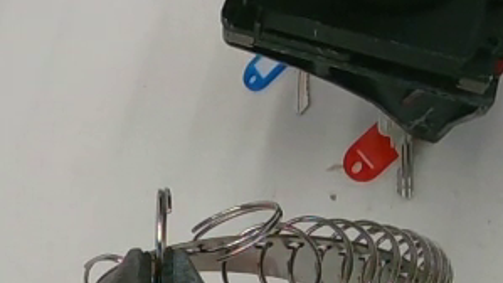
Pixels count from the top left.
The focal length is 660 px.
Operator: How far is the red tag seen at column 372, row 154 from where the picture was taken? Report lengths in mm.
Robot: Around 330 mm.
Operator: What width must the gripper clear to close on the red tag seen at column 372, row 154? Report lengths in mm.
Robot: Around 27 mm.
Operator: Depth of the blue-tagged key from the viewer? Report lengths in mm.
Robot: Around 396 mm.
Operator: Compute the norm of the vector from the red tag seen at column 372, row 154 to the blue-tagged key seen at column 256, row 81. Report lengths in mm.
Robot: Around 94 mm.
